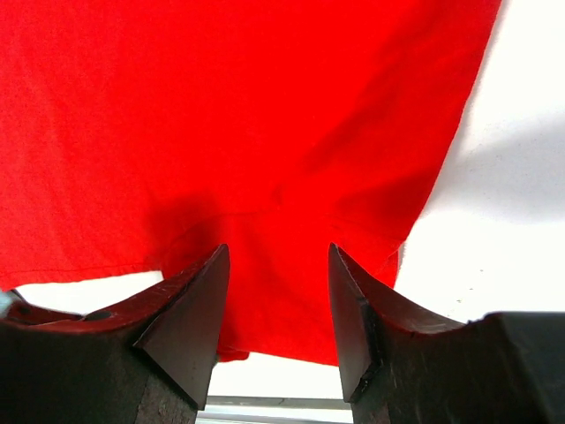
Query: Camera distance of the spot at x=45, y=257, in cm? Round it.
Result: The camera is 37 cm from the spot at x=45, y=257.
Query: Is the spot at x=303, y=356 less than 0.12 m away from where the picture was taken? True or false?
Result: False.
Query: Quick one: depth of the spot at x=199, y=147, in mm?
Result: Somewhere near 222 mm.
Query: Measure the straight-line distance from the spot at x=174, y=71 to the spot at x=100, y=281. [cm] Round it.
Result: Roughly 23 cm.
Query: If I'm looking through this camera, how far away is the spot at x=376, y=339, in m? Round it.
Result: It's 0.07 m away.
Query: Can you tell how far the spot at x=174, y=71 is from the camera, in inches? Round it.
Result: 8 in.
